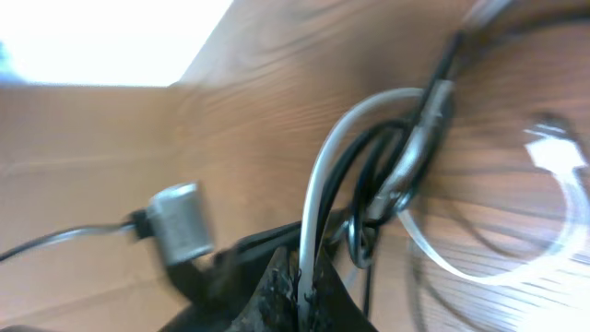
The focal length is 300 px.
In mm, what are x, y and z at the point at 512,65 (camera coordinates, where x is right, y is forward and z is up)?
(125, 168, 57)

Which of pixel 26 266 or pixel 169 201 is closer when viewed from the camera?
pixel 169 201

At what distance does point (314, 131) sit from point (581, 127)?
221 mm

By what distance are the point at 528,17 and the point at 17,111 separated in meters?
1.034

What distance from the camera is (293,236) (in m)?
0.196

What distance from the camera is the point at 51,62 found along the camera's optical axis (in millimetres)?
732

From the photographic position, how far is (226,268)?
0.186 metres

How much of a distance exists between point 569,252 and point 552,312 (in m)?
0.037

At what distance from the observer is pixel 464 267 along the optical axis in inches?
8.05

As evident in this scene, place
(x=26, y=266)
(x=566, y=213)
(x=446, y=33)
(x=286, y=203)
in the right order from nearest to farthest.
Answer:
(x=566, y=213)
(x=446, y=33)
(x=286, y=203)
(x=26, y=266)

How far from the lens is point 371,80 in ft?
0.839

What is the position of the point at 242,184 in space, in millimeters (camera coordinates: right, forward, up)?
(-87, 527, -36)

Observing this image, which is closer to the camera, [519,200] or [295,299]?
[295,299]

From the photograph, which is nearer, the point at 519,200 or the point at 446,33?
the point at 519,200

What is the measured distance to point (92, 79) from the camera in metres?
0.844

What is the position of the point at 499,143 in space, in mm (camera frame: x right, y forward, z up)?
(124, 178, 13)

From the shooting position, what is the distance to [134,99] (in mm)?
901

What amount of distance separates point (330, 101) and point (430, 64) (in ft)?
0.369

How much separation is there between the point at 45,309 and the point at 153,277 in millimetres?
264

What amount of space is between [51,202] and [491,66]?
996 mm

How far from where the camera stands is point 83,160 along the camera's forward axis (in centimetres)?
83.3

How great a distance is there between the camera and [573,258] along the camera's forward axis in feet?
0.506

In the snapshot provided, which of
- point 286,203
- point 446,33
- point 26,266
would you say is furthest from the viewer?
point 26,266
